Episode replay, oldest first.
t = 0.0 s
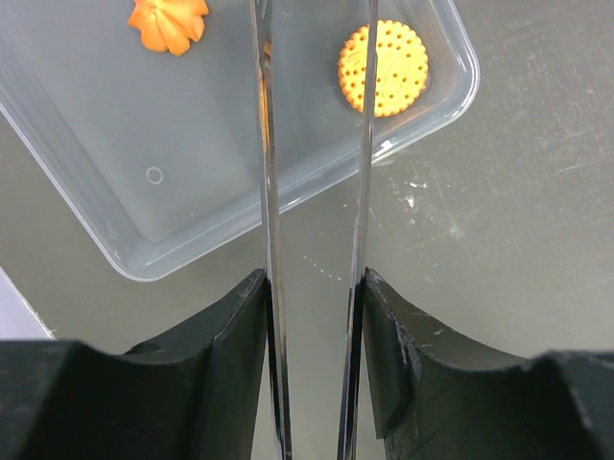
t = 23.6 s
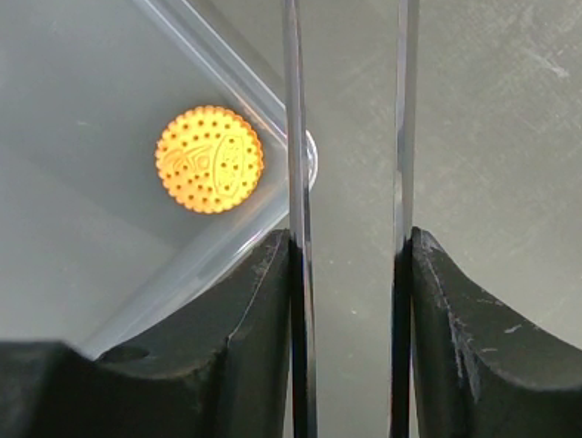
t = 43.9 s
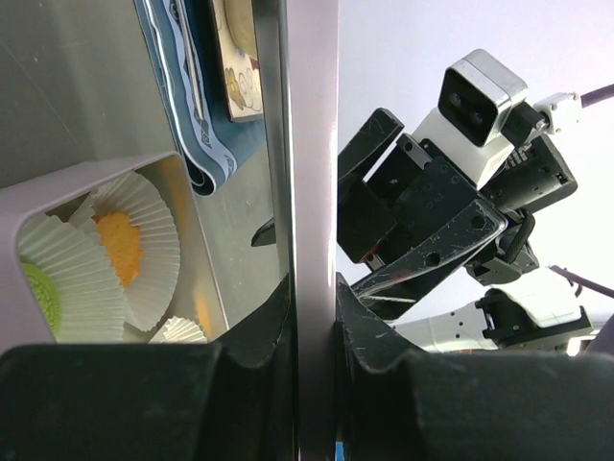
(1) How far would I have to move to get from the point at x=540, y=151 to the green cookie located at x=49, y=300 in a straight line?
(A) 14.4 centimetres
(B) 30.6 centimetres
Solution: (B)
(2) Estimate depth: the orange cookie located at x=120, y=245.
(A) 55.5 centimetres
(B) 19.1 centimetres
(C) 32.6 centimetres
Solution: (B)
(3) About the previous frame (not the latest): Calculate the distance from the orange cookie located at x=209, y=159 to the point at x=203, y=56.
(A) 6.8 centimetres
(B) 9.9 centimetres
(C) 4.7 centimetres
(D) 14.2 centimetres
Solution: (C)
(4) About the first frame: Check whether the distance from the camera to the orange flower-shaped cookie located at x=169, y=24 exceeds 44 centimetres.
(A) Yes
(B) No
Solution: (B)
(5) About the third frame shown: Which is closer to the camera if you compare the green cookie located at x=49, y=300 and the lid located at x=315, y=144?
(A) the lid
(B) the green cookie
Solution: (A)
